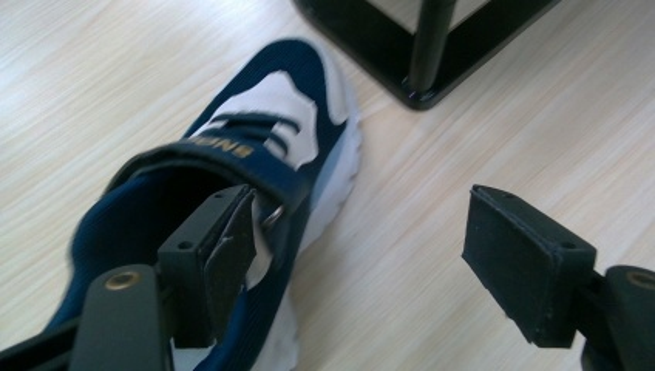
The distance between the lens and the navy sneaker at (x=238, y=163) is 10.9 cm.
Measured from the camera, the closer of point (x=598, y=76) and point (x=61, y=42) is point (x=598, y=76).
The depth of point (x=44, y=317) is 19.4 cm.
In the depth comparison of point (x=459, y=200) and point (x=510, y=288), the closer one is point (x=510, y=288).
